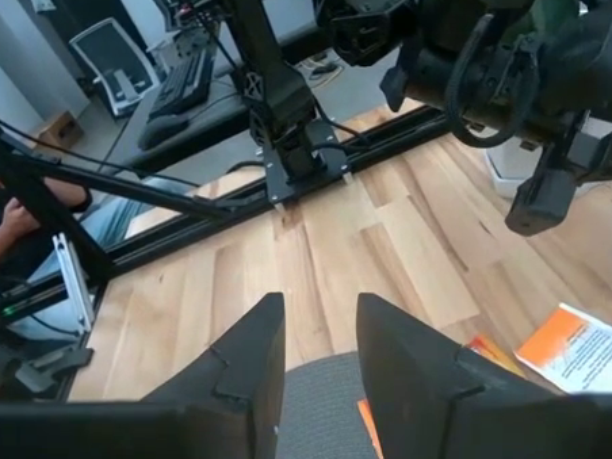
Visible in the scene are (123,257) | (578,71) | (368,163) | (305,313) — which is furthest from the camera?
(123,257)

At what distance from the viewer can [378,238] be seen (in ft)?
1.679

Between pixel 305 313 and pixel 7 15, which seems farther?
pixel 7 15

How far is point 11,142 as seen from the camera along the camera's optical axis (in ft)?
1.826

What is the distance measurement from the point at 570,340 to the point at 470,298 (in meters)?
0.086

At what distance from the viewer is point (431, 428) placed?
0.067 metres

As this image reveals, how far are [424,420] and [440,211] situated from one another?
18.03 inches

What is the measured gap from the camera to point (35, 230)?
1309 millimetres

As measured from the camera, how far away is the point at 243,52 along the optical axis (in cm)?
52.7

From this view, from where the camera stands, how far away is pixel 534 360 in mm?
331

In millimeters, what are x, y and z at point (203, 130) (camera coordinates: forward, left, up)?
(882, 208, 200)

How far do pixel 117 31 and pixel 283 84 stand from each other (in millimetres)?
3551

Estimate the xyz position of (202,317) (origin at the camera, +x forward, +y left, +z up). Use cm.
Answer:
(52.6, 12.6, -10.7)

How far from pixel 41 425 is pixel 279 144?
59.7cm

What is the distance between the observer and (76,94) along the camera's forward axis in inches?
197.93

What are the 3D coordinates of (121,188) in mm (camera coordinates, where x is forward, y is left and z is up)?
(605, 261, 57)

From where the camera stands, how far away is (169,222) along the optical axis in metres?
0.704

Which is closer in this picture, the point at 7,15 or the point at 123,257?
the point at 123,257

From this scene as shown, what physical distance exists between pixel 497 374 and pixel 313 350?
36.8 centimetres

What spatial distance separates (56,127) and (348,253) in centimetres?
540.9

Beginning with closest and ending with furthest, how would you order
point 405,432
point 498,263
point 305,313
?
1. point 405,432
2. point 498,263
3. point 305,313

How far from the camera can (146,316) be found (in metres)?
0.574

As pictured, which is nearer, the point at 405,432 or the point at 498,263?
the point at 405,432
